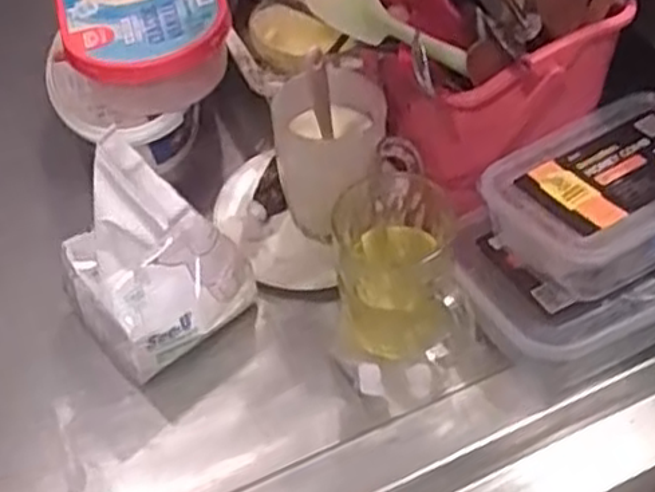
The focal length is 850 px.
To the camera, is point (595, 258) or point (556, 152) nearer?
point (595, 258)

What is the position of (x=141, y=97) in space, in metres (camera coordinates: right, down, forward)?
(-0.143, -0.114, 0.655)

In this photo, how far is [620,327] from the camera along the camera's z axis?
0.514m

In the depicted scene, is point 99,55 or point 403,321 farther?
point 99,55

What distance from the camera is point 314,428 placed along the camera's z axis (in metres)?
0.558

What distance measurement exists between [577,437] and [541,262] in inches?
4.42

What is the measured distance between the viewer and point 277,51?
2.452 ft

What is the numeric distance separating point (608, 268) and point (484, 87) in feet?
0.443

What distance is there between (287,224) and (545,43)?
0.797 feet

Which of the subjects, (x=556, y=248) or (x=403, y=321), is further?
(x=403, y=321)

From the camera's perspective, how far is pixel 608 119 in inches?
23.01

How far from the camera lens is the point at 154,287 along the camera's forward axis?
55.6cm

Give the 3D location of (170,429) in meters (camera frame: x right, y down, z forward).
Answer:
(-0.103, 0.121, 0.570)

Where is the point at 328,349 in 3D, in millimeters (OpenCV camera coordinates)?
(1, 71, 589)

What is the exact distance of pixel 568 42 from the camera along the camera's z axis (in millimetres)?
516

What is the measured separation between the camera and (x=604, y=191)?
0.536m

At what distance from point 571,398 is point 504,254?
0.341 feet

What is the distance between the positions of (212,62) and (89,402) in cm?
26.4

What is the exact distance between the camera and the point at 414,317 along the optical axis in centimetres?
57.0

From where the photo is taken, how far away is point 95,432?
0.563m

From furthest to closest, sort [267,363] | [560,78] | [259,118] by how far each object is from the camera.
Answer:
[259,118], [267,363], [560,78]

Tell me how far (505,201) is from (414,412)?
147 millimetres

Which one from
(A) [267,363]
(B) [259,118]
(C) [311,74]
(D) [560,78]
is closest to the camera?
(C) [311,74]
